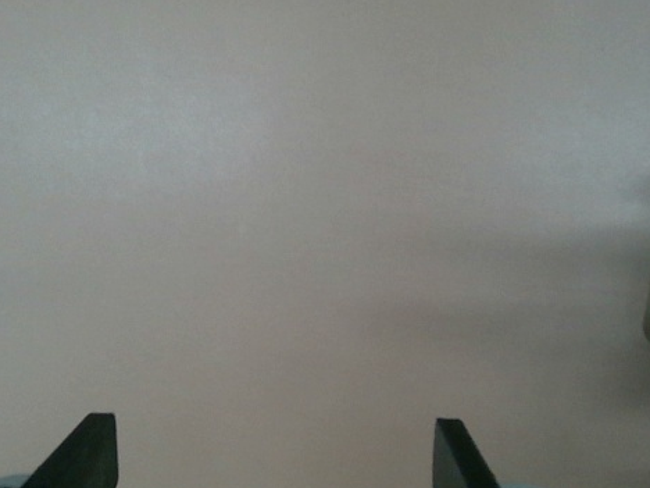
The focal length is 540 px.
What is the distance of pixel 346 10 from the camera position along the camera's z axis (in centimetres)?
58.8

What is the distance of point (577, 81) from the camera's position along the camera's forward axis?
23.51 inches

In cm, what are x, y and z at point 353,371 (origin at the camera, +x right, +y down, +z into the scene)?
(3.3, 15.0, 63.3)

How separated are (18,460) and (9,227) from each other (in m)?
0.288

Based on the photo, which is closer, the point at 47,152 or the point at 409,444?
the point at 47,152

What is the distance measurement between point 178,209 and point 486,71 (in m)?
0.377

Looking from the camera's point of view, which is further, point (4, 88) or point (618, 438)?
point (618, 438)

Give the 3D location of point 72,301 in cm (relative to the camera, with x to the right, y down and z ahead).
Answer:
(-29.7, 6.7, 62.4)

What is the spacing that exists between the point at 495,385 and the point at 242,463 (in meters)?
0.316

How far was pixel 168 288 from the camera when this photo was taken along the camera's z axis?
0.622 m

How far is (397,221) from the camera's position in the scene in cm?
61.4

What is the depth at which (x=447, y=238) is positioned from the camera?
0.616 metres

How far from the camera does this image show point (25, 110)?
0.599m

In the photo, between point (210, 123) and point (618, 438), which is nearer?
point (210, 123)

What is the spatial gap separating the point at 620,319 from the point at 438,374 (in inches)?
8.60

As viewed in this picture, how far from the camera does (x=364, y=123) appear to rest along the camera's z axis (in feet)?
1.974

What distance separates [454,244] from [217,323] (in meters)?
0.289

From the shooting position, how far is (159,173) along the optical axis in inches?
23.91

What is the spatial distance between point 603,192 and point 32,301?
670 millimetres

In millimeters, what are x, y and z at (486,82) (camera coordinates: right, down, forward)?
(178, -178, 597)

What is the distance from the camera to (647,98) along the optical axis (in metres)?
0.599
